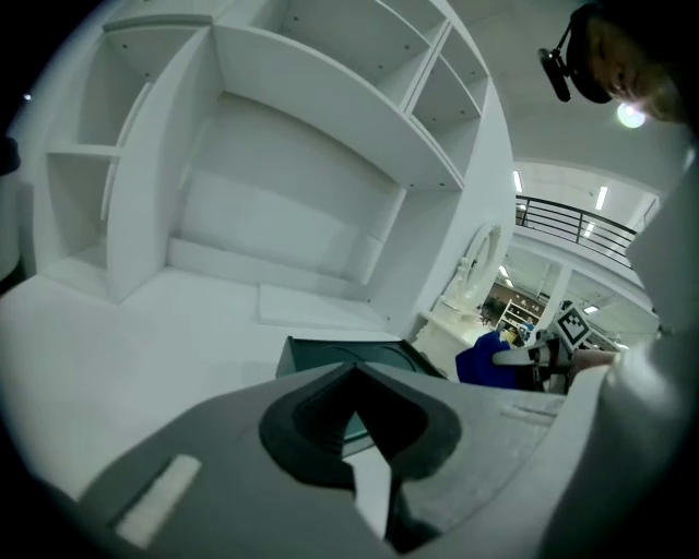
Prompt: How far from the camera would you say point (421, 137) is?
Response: 279 mm

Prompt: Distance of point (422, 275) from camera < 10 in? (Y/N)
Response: N

